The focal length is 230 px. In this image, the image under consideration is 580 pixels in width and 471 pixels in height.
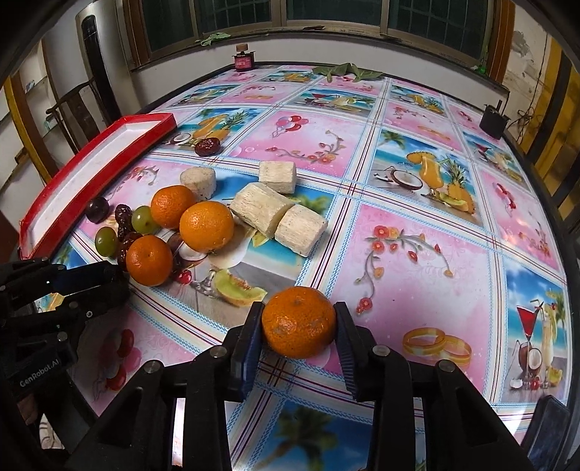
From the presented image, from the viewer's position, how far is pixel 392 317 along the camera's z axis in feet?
0.393

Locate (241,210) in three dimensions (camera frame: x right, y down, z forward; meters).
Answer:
(-0.033, -0.017, 0.149)

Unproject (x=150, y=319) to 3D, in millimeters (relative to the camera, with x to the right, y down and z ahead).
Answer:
(-93, 54, 123)

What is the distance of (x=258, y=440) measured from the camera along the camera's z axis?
7.9cm

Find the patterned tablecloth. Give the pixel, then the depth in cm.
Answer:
[420, 254], 14.5 cm

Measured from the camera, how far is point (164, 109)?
37.8 cm

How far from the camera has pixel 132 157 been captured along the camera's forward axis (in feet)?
0.763

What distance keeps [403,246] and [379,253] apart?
2.1 cm

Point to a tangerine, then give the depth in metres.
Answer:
(299, 321), 0.094 metres

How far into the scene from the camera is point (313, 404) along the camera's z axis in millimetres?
92

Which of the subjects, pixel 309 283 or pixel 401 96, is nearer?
pixel 309 283

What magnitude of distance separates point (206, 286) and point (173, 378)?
0.259 ft

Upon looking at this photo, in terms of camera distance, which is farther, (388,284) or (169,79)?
(169,79)

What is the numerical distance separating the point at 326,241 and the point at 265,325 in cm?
7.7

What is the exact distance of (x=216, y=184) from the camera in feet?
0.654

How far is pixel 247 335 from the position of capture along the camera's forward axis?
0.088 meters

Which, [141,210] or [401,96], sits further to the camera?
[401,96]

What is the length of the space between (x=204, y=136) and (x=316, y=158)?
158mm

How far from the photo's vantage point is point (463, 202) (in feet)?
0.577
